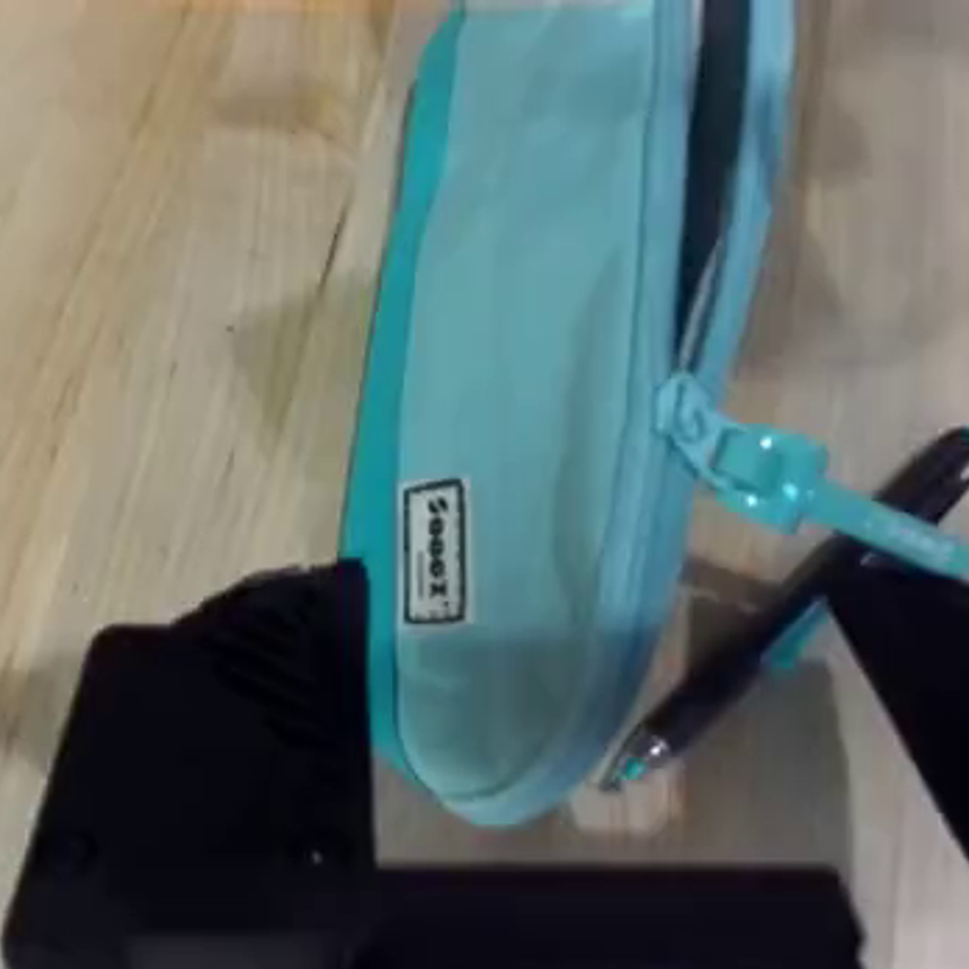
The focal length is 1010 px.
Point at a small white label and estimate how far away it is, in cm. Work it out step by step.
Location: (432, 502)
Endpoints: (435, 483), (435, 622)
Size in pixels = 622 - 483 = 139 px
Physical size ≈ 3.2 cm
Depth = focal length · physical size / size in pixels = 1010 · 3.2 / 139 = 23.3 cm
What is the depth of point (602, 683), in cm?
18.6
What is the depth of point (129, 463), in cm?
27.4
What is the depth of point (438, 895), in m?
0.11
